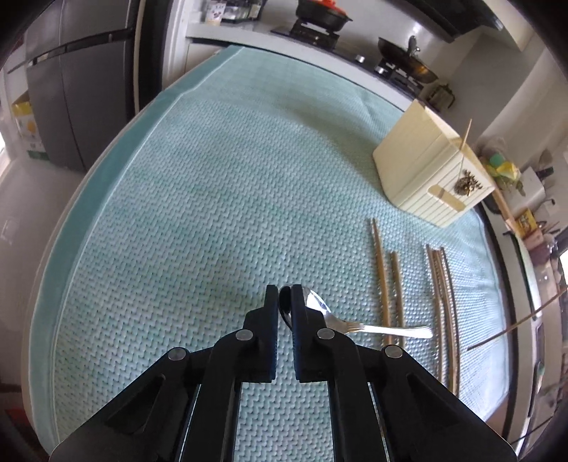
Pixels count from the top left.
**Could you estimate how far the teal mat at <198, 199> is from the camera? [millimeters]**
184 millimeters

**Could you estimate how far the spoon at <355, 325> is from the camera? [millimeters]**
169 millimeters

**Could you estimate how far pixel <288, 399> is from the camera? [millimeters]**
126 millimeters

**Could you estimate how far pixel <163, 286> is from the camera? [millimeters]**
139 millimeters

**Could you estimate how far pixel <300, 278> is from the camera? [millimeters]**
180 millimeters

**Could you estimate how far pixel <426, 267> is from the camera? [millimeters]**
242 millimeters

